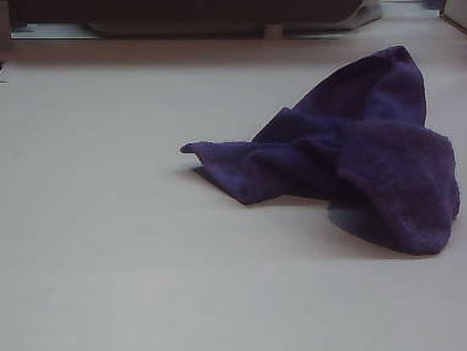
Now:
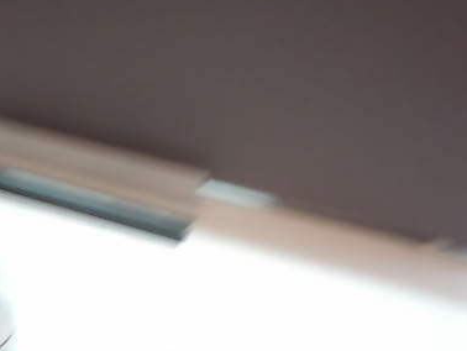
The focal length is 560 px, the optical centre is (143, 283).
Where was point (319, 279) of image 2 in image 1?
[162, 75]
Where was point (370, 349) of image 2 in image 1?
[233, 107]
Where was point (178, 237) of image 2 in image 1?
out of view
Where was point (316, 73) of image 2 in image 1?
out of view
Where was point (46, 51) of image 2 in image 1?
out of view
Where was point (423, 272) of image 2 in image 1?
[266, 53]
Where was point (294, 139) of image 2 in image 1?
out of view
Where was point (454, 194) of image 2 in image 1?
out of view
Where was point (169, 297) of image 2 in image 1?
out of view
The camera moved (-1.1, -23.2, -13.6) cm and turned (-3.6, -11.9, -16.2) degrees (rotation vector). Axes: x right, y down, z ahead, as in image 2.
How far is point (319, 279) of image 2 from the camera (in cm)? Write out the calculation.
Same point in image 1: (162, 75)
Lens distortion: small
Corrected for the turn = (162, 75) rotated by (3.6, 11.9, 16.2) degrees = (349, 56)
Parallax in y = 56 − 279 = -223 px
Pixels from centre = 56 − 283 = -227 px
Depth = (focal length × move down − pixels from centre × move ahead) / parallax = (560 × (-23.2) − (-227) × (-13.6)) / (-223) = (-12992 − 3087.2) / (-223) = -16079.2 / (-223) = 72.1 cm
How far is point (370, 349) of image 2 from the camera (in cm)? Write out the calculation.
Same point in image 1: (233, 107)
Lens distortion: small
Corrected for the turn = (233, 107) rotated by (3.6, 11.9, 16.2) degrees = (417, 107)
Parallax in y = 107 − 349 = -242 px
Pixels from centre = 107 − 283 = -176 px
Depth = (focal length × move down − pixels from centre × move ahead) / parallax = (560 × (-23.2) − (-176) × (-13.6)) / (-242) = (-12992 − 2393.6) / (-242) = -15385.6 / (-242) = 63.6 cm
